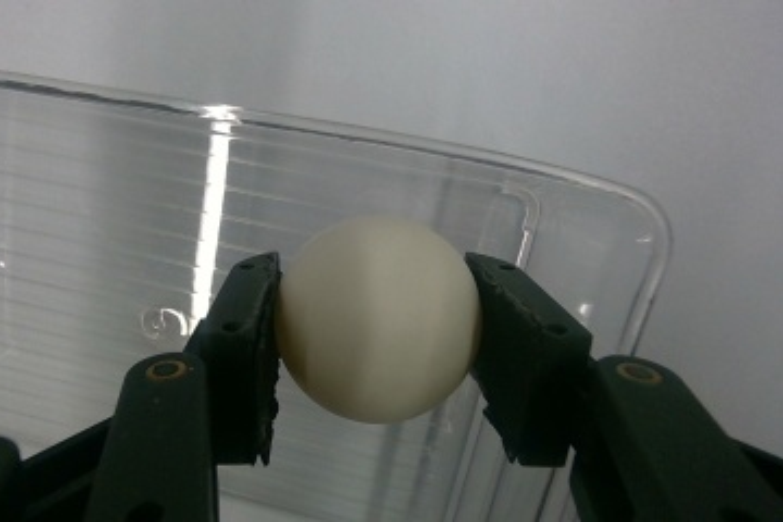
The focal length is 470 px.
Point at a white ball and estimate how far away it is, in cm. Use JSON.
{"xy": [379, 307], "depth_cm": 8.0}
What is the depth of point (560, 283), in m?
0.16
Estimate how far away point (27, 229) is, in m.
0.19
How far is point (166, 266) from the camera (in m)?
0.18
